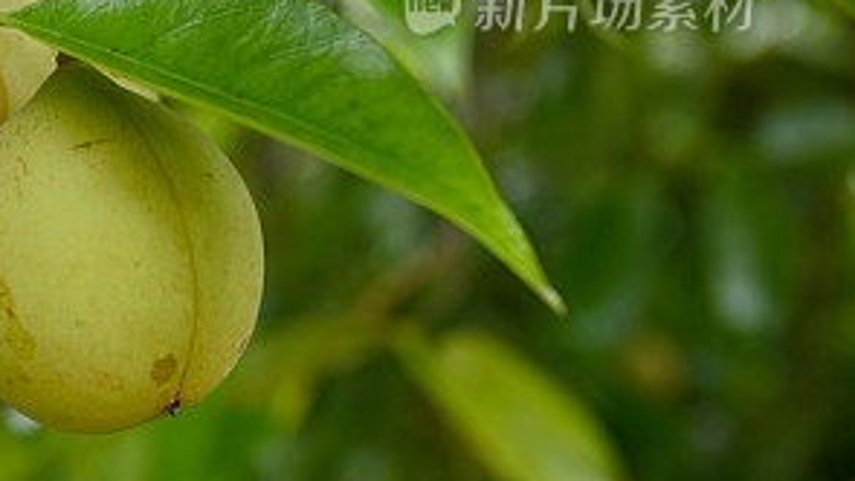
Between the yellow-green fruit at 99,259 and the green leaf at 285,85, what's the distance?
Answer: 2.1 inches
